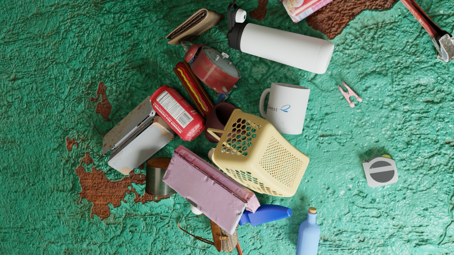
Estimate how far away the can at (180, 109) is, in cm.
81.5
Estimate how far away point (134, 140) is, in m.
0.850
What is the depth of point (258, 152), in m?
0.629
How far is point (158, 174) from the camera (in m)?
0.832
